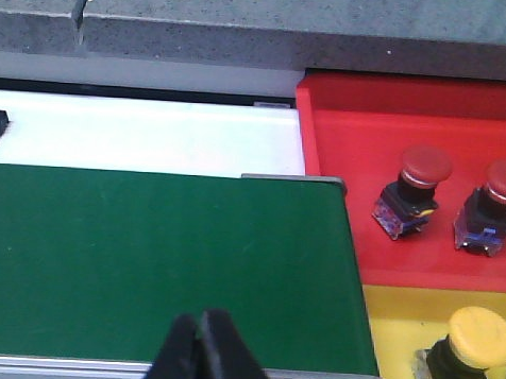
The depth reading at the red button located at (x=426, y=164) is 16 inches.
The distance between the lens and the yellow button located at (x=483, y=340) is 12 inches.
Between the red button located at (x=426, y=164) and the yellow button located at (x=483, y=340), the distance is 6 inches.
